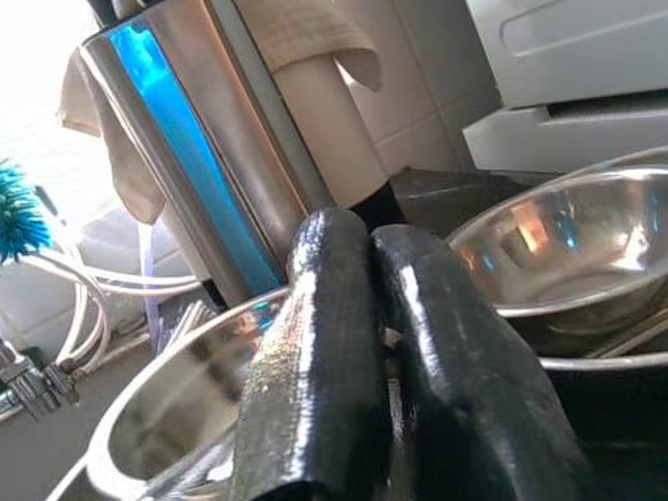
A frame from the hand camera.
The range from the camera to point x=176, y=429 is 9.2 inches.
From the lens, point x=431, y=341 is about 2.5 inches away.
Point x=479, y=221 lies at roughly 10.2 inches from the camera.
